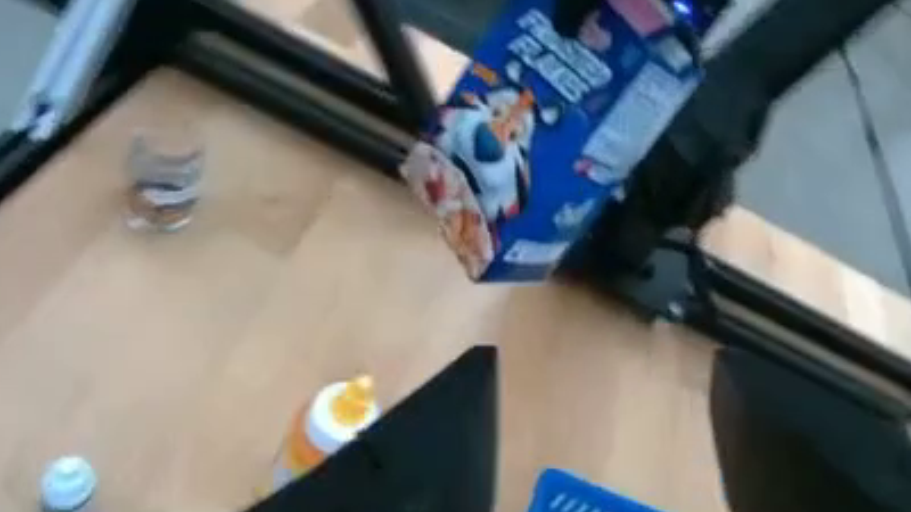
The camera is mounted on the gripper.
<question>Can you tell if your hand is to the left of the blue carton at [543, 130]?
[A] Yes [B] No</question>
<answer>[B]</answer>
<question>If you start at the small bottle at [342, 410] and move toward the blue carton at [543, 130] in the picture, do you go down or up?
[A] down [B] up</question>
<answer>[B]</answer>
<question>The small bottle at [342, 410] left of the jaws?
[A] Yes [B] No</question>
<answer>[A]</answer>
